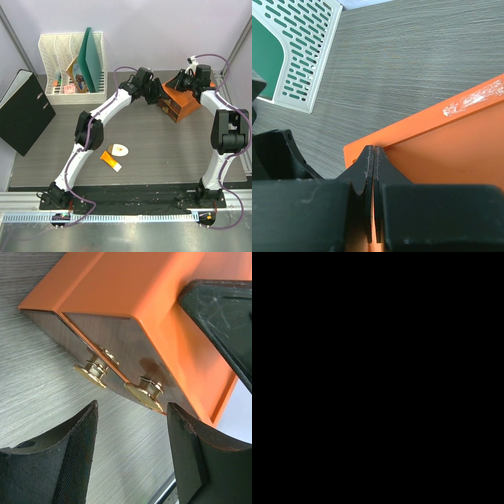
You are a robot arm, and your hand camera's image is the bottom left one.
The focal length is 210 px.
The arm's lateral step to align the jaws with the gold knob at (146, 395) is 0.4 inches right.
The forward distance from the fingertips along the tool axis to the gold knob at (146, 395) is 0.3 inches.
